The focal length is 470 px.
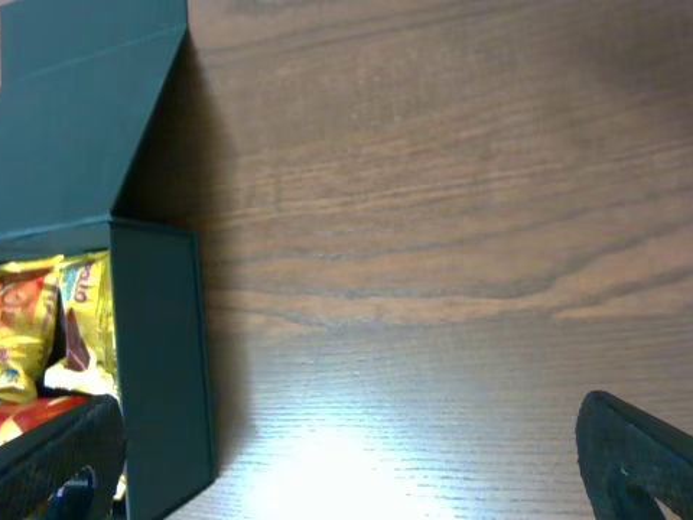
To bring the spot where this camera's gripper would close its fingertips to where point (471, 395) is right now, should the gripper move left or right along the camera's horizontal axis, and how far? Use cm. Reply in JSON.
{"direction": "right", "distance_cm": 7.5}

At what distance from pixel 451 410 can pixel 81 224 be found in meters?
0.246

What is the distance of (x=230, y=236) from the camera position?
1.105 ft

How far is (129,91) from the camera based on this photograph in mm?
332

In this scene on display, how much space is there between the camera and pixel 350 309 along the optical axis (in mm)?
306

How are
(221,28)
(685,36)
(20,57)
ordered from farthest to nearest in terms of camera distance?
(20,57) → (221,28) → (685,36)

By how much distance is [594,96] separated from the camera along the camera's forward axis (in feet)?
0.878

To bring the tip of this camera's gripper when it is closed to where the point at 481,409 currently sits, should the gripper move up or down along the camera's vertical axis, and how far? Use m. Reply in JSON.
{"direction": "down", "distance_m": 0.054}

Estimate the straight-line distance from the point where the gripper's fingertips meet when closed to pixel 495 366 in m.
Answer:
0.204

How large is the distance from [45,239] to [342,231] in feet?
0.631

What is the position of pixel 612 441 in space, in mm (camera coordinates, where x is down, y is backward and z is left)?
(31, -80, -46)

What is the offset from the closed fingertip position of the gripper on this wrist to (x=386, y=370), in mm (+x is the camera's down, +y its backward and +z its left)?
(35, -202, -26)

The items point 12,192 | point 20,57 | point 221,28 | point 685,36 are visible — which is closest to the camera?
point 685,36

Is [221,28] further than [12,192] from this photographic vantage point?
Yes

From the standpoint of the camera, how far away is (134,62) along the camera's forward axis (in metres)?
0.354

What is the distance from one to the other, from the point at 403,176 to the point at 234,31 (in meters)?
0.173

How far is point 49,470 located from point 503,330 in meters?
0.246

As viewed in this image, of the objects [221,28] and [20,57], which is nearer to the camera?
[221,28]

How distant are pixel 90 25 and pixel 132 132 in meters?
0.162

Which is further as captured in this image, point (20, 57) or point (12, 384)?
point (20, 57)

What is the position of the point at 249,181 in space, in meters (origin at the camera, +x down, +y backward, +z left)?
(-0.056, -0.335, 0.070)

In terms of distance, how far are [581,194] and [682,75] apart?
3.20 inches

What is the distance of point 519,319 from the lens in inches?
10.80

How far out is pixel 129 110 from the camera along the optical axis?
0.319 m

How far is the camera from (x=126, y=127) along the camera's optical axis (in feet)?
1.009

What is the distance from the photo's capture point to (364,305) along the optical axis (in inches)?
11.95

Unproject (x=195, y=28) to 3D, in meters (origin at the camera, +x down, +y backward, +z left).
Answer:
(-0.178, -0.356, 0.116)
